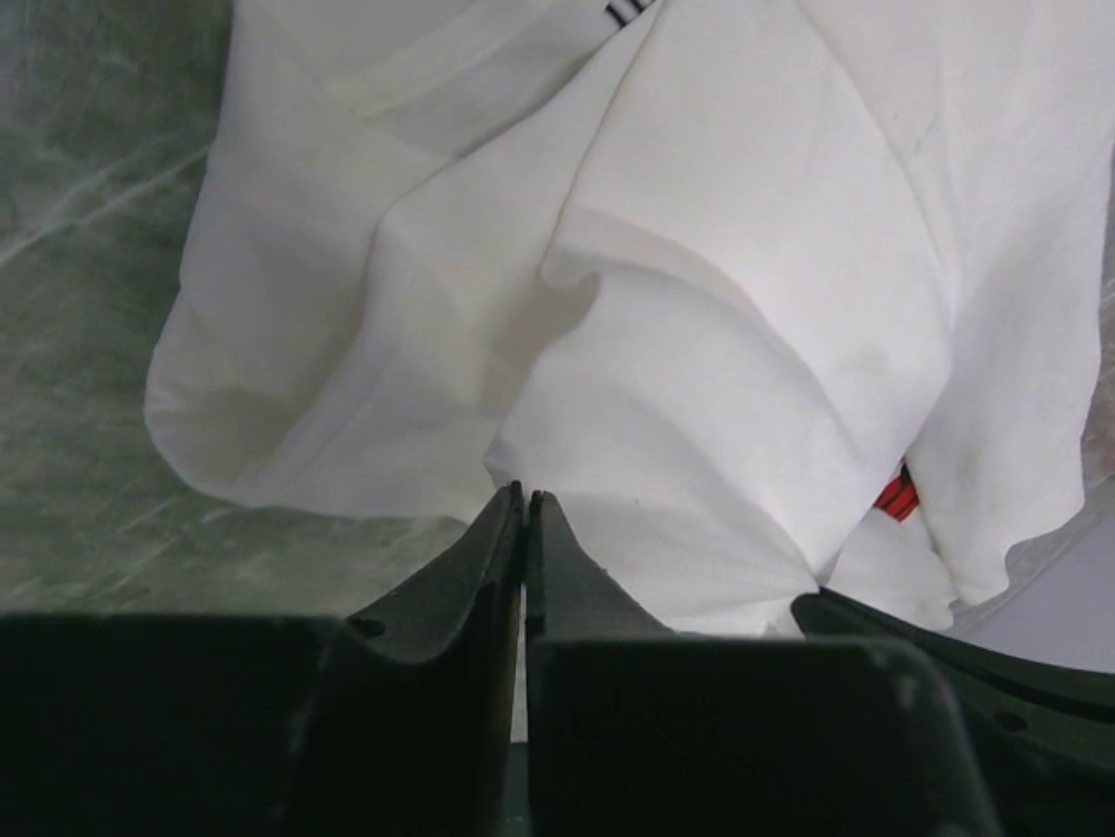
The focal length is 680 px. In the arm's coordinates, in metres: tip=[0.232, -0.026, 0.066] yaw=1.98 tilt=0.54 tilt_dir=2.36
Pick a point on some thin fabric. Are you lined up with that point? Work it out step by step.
Thin fabric: pixel (690, 269)
Where the gripper would land: (443, 383)
Gap right in the image ≈ 0.077 m
Gap up in the image ≈ 0.017 m
Image right, in the arm's axes = (cos(yaw), sin(yaw)) = (cos(1.98), sin(1.98)) = (-0.398, 0.917)
Image up, in the arm's axes = (-sin(yaw), cos(yaw)) = (-0.917, -0.398)
Move = gap right × image right + gap up × image up = 0.077 × (-0.398, 0.917) + 0.017 × (-0.917, -0.398) = (-0.046, 0.064) m
New position = tip + move = (0.232, -0.026) + (-0.046, 0.064) = (0.186, 0.038) m
Distance to move = √((-0.046)² + 0.064²) = 0.079 m
Lined up (within 0.02 m)? 0.079 ≥ 0.02, so no
